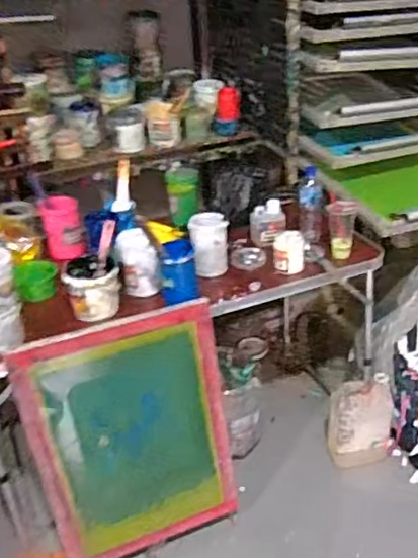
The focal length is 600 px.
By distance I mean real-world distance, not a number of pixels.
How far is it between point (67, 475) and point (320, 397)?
3.423 feet

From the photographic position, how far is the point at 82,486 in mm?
1523

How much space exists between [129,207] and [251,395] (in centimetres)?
68.4

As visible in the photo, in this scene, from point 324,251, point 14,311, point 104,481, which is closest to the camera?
point 14,311

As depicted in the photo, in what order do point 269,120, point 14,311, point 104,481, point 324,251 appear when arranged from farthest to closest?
point 269,120 → point 324,251 → point 104,481 → point 14,311

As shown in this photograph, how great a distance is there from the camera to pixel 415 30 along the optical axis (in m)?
1.919

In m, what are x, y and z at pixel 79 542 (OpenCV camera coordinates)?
(-0.326, 0.676, 1.559)

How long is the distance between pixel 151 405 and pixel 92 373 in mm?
180

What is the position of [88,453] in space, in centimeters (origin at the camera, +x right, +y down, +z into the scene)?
(-29.3, 43.4, 151.9)

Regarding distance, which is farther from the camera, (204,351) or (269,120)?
(269,120)

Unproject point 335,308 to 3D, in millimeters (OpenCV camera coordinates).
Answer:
(551, 129, 2545)

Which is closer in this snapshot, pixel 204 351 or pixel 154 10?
pixel 204 351

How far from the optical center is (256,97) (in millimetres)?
2227

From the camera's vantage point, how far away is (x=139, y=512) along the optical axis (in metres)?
1.601

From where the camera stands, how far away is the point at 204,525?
172.7 centimetres

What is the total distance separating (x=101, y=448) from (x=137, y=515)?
232 millimetres

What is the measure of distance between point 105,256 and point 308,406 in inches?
41.98

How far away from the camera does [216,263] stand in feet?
5.304

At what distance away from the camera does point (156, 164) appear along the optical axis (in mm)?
2199

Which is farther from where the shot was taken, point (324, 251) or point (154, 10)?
point (154, 10)

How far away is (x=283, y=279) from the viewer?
1.602m

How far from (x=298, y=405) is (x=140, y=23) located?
157.3cm

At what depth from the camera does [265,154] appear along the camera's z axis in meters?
2.311
